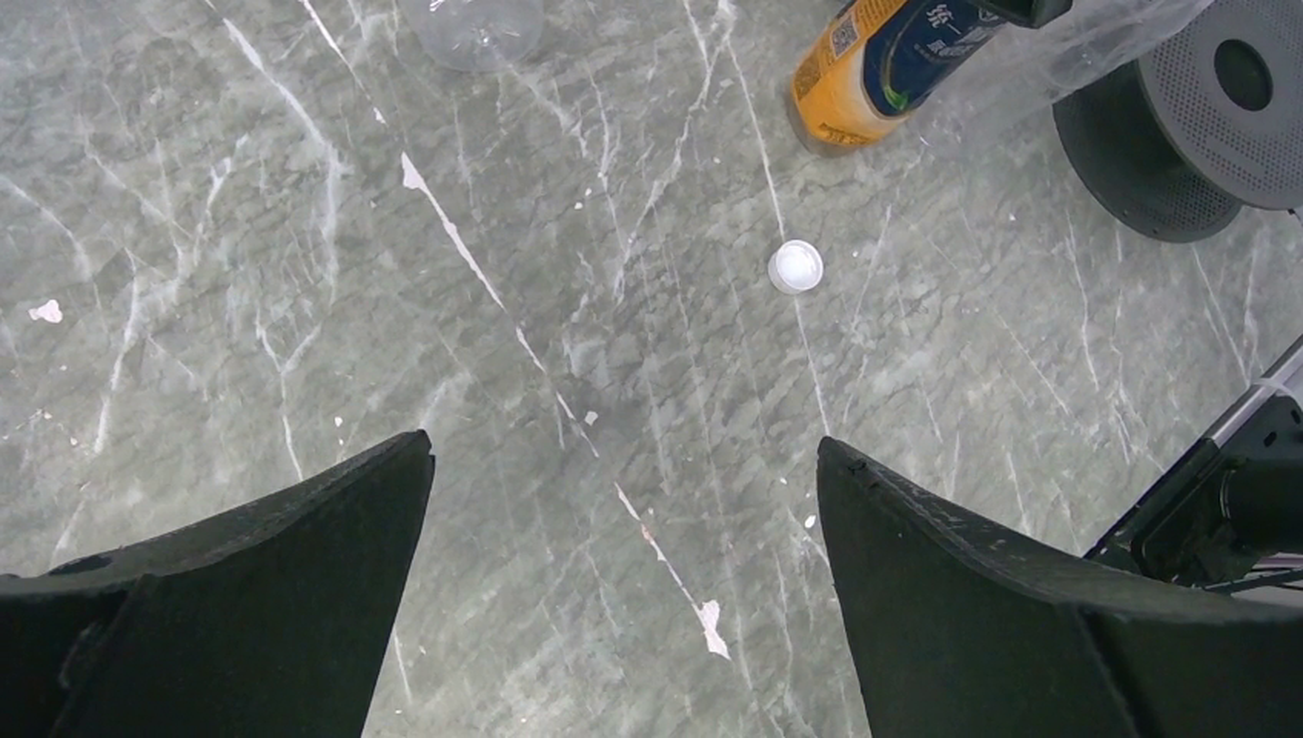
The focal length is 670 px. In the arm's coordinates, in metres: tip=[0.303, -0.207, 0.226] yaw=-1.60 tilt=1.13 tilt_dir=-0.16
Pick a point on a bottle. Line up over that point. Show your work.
Bottle: at (477, 34)
Where the gripper would land: (529, 492)
Offset right in the image ≈ -0.043 m
Offset up in the image ≈ 0.256 m
Image right, in the arm's axes = (cos(yaw), sin(yaw)) = (cos(-1.60), sin(-1.60)) = (-0.029, -1.000)
Image up, in the arm's axes = (-sin(yaw), cos(yaw)) = (1.000, -0.029)
Move = offset right * image right + offset up * image up = -0.043 * (-0.029, -1.000) + 0.256 * (1.000, -0.029) = (0.257, 0.036) m
New position = tip + move = (0.303, -0.207) + (0.257, 0.036) = (0.560, -0.171) m
Distance to move = sqrt(0.257^2 + 0.036^2) = 0.260 m
Lined up to begin with (within 0.02 m)? 0.260 >= 0.02, so no
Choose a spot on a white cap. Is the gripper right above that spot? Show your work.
White cap: at (793, 262)
Where the gripper would land: (529, 492)
Offset right in the image ≈ 0.151 m
Offset up in the image ≈ 0.140 m
Image right, in the arm's axes = (cos(yaw), sin(yaw)) = (cos(-1.60), sin(-1.60)) = (-0.029, -1.000)
Image up, in the arm's axes = (-sin(yaw), cos(yaw)) = (1.000, -0.029)
Move = offset right * image right + offset up * image up = 0.151 * (-0.029, -1.000) + 0.140 * (1.000, -0.029) = (0.136, -0.155) m
New position = tip + move = (0.303, -0.207) + (0.136, -0.155) = (0.439, -0.362) m
Distance to move = sqrt(0.136^2 + (-0.155)^2) = 0.206 m
Lined up (within 0.02 m)? 0.206 >= 0.02, so no
